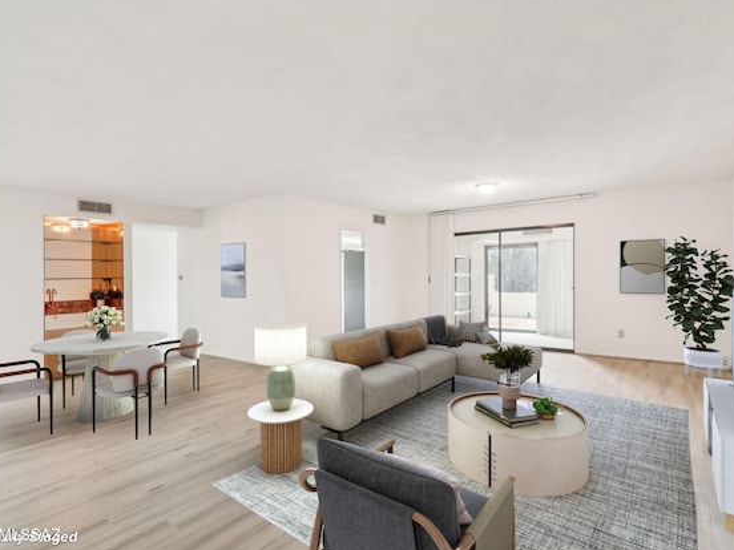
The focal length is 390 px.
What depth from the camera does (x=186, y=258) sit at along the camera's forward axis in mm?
7436

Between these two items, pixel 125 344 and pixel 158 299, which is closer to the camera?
pixel 125 344

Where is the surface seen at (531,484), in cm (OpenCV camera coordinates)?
(102, 129, 242)

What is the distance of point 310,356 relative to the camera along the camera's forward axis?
381 centimetres

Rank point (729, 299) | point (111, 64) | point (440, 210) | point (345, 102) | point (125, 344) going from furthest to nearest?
point (440, 210), point (729, 299), point (125, 344), point (345, 102), point (111, 64)

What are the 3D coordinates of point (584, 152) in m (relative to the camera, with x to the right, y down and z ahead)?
(2.25, -1.27, 4.07)

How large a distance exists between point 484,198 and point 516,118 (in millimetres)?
3390

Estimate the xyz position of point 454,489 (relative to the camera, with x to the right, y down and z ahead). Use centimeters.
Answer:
(29, 70, 128)

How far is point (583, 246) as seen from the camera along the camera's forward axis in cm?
636

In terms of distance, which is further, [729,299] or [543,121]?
[729,299]

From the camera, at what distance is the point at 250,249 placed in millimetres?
6277

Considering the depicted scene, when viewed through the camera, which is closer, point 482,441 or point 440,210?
point 482,441

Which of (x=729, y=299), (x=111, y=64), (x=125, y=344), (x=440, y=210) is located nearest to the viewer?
(x=111, y=64)

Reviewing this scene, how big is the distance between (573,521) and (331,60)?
2949 mm

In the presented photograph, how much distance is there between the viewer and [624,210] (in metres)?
5.98

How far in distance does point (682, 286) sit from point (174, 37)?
5980 mm

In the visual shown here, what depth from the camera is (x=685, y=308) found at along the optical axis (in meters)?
5.01

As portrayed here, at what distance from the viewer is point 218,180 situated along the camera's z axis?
5082 millimetres

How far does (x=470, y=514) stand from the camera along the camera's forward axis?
1.56 metres

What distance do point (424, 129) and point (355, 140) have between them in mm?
654

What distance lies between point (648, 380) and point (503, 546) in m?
4.43

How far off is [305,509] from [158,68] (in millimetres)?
2742

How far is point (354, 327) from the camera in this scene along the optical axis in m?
7.32
